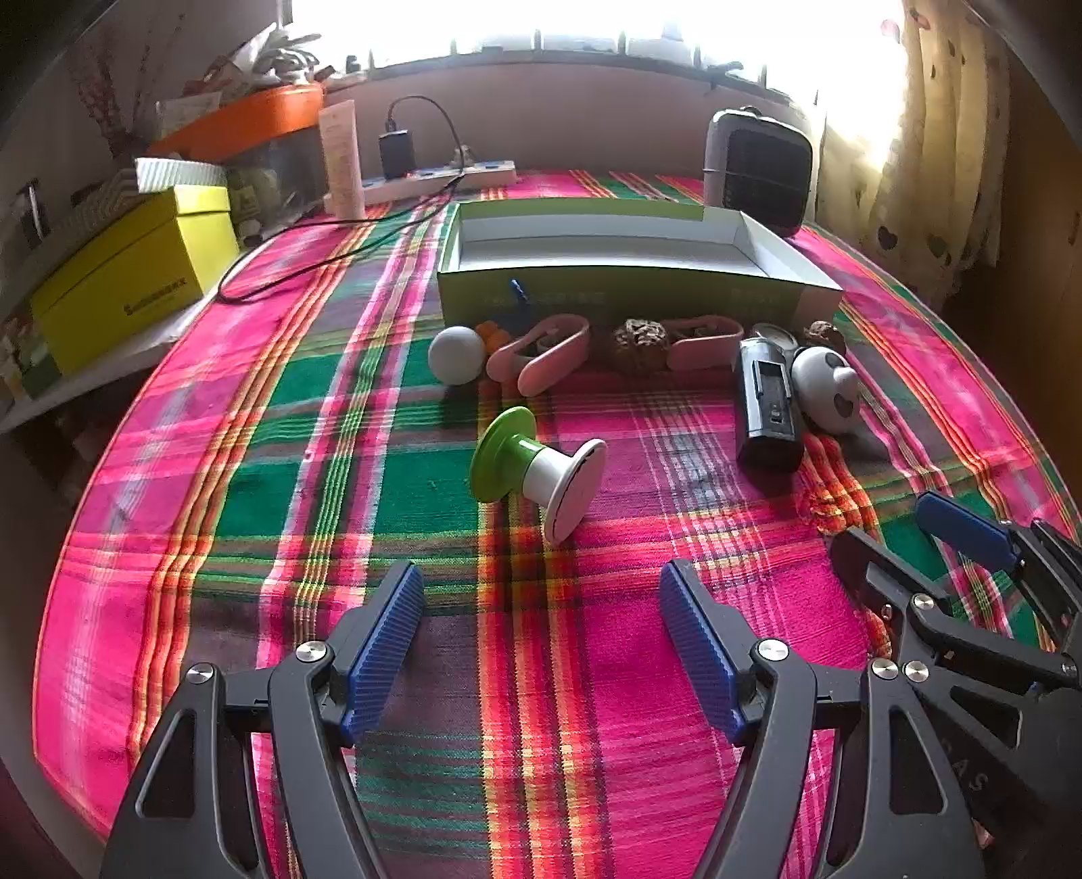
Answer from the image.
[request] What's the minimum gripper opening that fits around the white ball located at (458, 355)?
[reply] Probably around 0.026 meters.
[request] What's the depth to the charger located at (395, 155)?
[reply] It's roughly 0.408 meters from the lens.
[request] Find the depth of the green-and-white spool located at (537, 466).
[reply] The camera is 0.120 meters from the green-and-white spool located at (537, 466).
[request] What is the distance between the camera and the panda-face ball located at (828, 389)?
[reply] It's about 0.158 meters away.
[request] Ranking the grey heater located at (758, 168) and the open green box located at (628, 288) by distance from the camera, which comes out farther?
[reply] The grey heater sits farther back.
